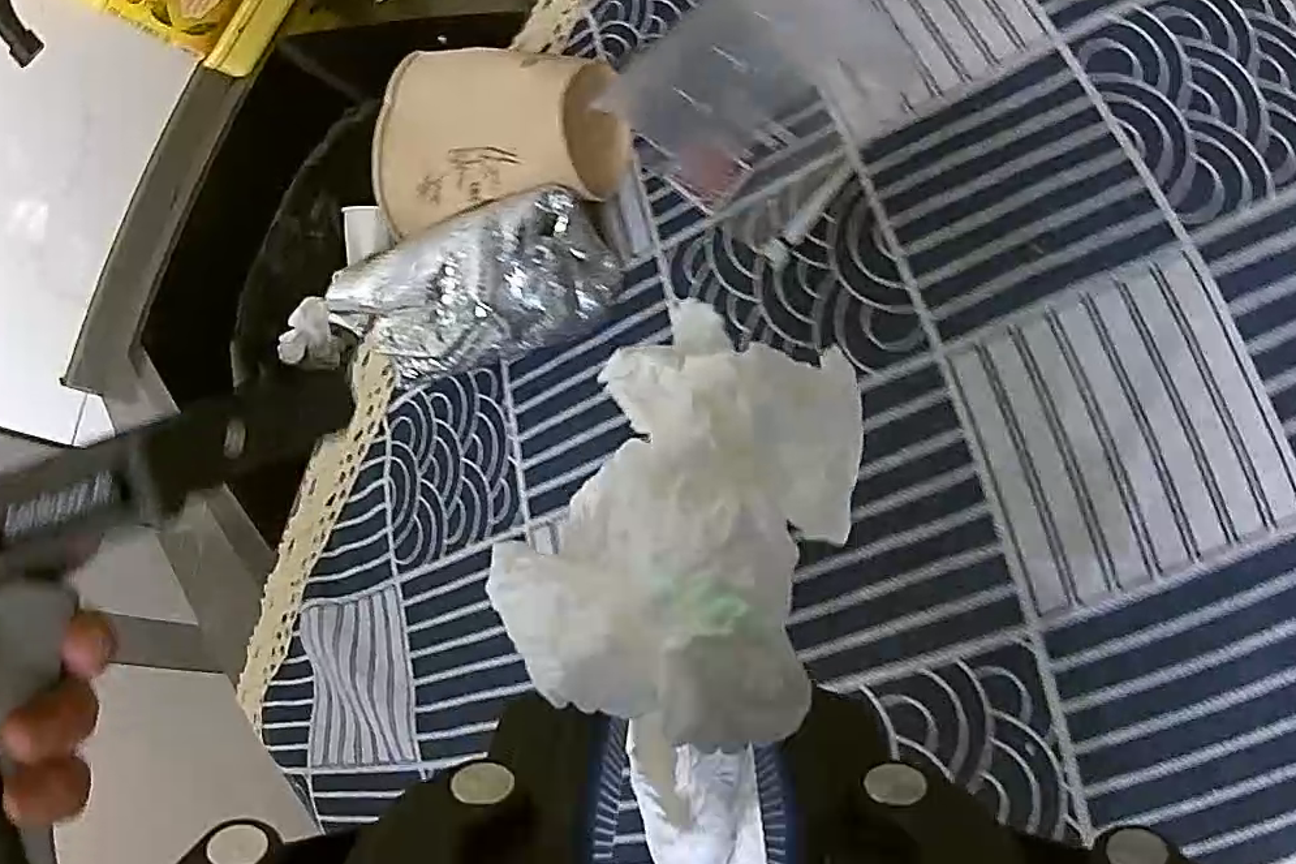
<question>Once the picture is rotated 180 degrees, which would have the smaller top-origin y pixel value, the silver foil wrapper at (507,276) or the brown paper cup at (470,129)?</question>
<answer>the silver foil wrapper</answer>
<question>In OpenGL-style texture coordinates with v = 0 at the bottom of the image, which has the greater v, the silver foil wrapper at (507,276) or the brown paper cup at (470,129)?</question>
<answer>the brown paper cup</answer>
